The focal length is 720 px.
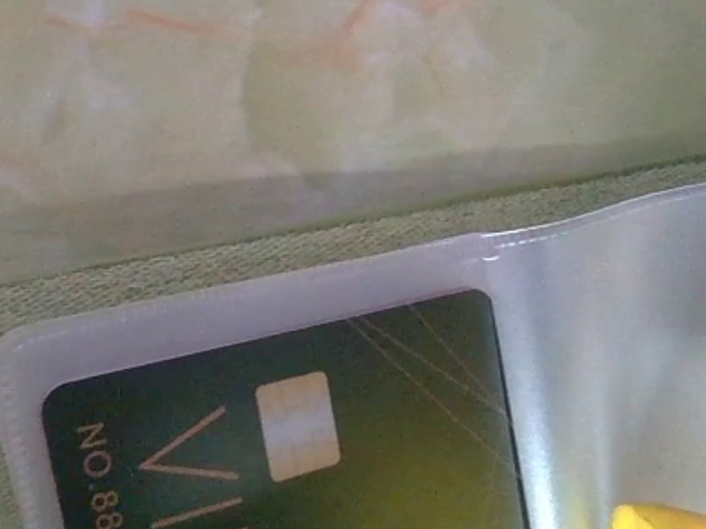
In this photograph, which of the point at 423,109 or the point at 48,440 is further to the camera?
the point at 423,109

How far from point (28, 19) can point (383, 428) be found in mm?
68

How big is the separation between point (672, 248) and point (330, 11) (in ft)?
0.183

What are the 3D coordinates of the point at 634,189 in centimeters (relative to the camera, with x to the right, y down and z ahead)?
(3.8, -1.0, 10.0)

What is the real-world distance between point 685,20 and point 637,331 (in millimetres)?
47

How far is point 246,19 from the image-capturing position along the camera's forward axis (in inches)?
3.73

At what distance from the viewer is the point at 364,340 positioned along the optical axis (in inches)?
3.21

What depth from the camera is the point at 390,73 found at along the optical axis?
9.9cm

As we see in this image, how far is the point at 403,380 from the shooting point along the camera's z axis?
3.27 inches

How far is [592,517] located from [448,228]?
4.2 cm

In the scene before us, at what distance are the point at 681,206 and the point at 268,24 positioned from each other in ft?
0.199

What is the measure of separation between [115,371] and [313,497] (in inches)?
1.01

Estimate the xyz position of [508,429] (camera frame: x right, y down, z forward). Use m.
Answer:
(0.019, 0.020, 0.088)

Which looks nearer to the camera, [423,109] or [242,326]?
[242,326]

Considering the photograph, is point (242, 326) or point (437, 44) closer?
point (242, 326)

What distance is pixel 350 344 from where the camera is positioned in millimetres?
81

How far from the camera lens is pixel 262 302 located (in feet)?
0.258

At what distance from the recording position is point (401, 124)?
0.099 metres

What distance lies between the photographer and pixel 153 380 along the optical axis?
0.243 feet

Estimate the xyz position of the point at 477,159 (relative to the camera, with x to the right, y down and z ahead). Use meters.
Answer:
(0.017, -0.015, 0.102)

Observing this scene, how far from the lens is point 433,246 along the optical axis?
86 millimetres
